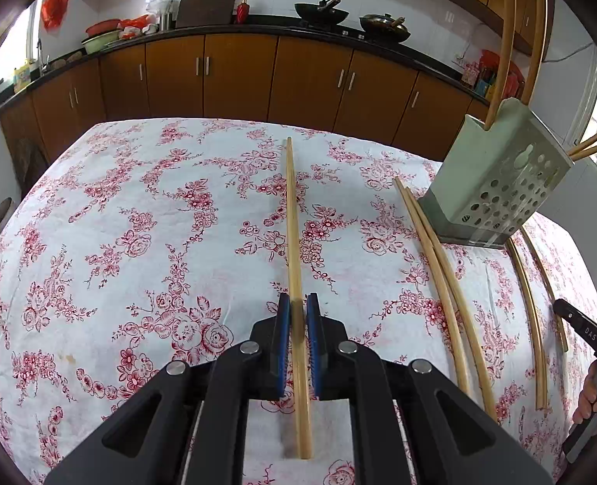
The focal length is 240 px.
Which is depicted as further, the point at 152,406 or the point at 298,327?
the point at 298,327

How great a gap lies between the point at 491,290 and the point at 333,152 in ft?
0.70

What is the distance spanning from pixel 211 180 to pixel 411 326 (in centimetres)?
18.8

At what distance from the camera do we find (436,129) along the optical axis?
46.55 inches

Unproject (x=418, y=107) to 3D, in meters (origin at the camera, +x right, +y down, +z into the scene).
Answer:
(0.696, -0.780, 1.093)

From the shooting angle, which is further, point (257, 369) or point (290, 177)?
point (290, 177)

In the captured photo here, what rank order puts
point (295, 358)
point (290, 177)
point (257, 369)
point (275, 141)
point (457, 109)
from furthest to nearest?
point (457, 109) > point (275, 141) > point (290, 177) > point (295, 358) > point (257, 369)

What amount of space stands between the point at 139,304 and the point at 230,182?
0.12 m

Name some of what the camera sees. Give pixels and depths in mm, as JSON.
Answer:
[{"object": "pale green perforated utensil holder", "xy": [496, 183], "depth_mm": 137}, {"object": "long bamboo chopstick", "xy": [293, 222], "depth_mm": 164}, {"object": "table", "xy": [105, 222], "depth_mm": 140}]

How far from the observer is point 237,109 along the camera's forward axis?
1164 mm

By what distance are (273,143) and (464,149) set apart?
18.5 centimetres

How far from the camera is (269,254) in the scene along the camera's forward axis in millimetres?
152

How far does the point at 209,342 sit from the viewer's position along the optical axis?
11.0 centimetres

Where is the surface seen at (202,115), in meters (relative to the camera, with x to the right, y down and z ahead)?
(-0.559, -0.738, 1.174)

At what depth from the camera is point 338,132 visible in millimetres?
1278

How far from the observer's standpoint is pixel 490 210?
0.16 metres

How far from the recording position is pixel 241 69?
976 millimetres

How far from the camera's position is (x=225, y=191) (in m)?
0.18
